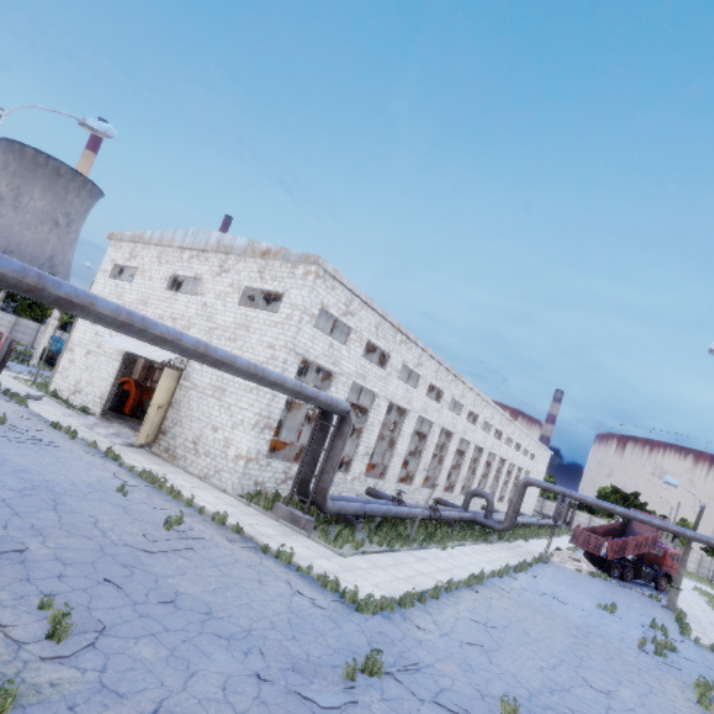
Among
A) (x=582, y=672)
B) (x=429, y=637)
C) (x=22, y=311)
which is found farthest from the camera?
(x=22, y=311)

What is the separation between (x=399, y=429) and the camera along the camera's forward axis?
1247 inches

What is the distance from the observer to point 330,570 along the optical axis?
565 inches

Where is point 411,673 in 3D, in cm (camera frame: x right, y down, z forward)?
(116, 672, 928)

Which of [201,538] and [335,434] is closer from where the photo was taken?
[201,538]

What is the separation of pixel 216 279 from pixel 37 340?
5904 cm

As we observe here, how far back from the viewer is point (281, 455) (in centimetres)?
2762

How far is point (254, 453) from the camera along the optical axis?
2113cm

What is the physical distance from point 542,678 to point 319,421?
1159cm

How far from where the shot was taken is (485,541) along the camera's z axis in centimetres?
3049

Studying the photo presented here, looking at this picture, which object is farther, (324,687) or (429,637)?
(429,637)

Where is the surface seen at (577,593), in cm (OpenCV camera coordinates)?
(1205, 1295, 2371)

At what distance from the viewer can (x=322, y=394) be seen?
17.2m

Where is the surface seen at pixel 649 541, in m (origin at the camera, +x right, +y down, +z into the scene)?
(23.62, 14.93, 35.10)

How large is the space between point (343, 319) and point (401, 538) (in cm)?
1124

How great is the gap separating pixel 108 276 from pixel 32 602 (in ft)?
91.8

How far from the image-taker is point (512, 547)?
33131mm

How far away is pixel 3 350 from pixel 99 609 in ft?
83.2

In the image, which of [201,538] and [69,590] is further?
[201,538]

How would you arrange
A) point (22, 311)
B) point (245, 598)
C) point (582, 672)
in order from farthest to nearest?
point (22, 311) → point (582, 672) → point (245, 598)

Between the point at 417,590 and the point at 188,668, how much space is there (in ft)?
30.0

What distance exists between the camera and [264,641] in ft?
28.8

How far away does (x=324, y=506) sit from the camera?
18547 millimetres
